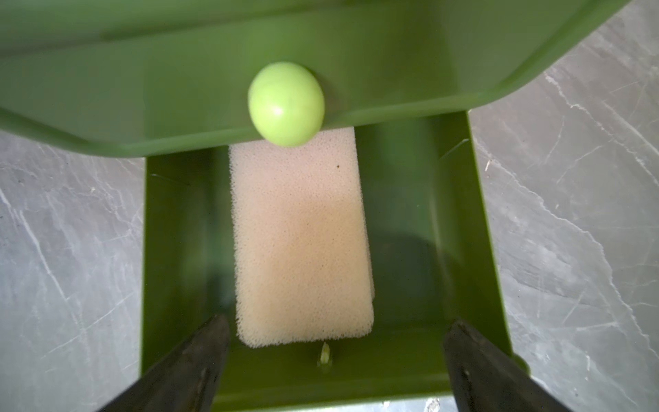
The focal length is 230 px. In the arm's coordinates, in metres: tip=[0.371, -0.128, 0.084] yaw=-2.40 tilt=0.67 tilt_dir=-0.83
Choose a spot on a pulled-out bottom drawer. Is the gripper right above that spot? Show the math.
Pulled-out bottom drawer: at (420, 200)
Going straight down, the gripper lands at: (331, 314)
Gap right in the image ≈ 0.070 m
Gap up in the image ≈ 0.066 m
Image right, in the arm's axes = (cos(yaw), sin(yaw)) = (cos(-2.40), sin(-2.40)) = (-0.737, -0.675)
Image up, in the arm's axes = (-sin(yaw), cos(yaw)) = (0.675, -0.737)
Move = gap right * image right + gap up * image up = 0.070 * (-0.737, -0.675) + 0.066 * (0.675, -0.737) = (-0.007, -0.096) m
New position = tip + move = (0.371, -0.128) + (-0.007, -0.096) = (0.364, -0.224) m
Length of the move = sqrt((-0.007)^2 + (-0.096)^2) = 0.096 m
Lined up (within 0.02 m)? 0.096 >= 0.02, so no
